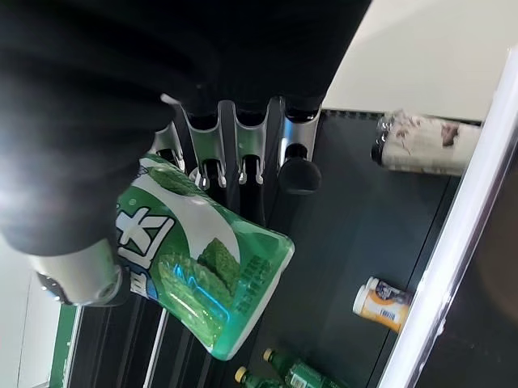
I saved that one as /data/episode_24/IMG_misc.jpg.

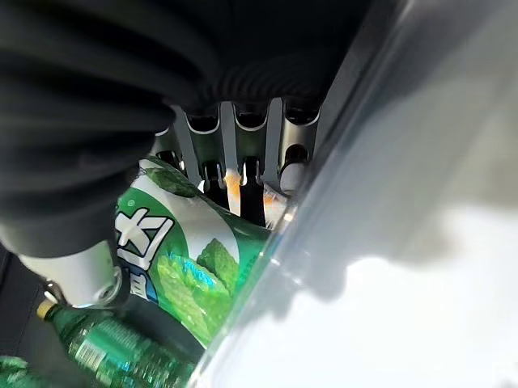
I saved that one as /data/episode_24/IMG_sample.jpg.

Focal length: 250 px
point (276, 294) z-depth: 5.2in
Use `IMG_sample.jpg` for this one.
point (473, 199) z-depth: 4.2in
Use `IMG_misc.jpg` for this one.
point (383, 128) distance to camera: 15.8in
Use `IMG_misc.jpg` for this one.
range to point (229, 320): 3.2in
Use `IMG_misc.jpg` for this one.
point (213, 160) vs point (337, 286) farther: point (337, 286)
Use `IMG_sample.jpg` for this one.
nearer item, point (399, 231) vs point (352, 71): point (399, 231)
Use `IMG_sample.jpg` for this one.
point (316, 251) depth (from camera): 5.0in
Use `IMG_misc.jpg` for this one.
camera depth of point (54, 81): 1.8in
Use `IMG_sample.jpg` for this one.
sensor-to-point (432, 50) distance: 4.8in
